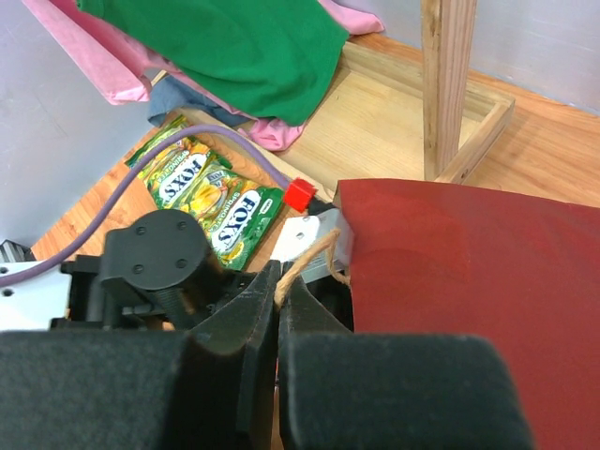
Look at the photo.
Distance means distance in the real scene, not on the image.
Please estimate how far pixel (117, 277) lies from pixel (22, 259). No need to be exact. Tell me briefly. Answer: Roughly 64 cm.
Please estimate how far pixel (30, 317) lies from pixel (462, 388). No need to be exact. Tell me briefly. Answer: Roughly 30 cm.
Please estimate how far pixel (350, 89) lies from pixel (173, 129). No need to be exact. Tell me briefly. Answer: Roughly 31 cm.
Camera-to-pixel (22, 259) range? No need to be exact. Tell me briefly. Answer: About 70 cm.
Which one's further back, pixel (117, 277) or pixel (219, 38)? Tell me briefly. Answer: I'd go with pixel (219, 38).
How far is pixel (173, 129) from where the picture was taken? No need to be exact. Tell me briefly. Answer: It's roughly 65 cm from the lens.
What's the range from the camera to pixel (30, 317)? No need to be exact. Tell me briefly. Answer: I'd say 25 cm.
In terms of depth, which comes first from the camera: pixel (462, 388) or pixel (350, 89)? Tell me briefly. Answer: It's pixel (462, 388).
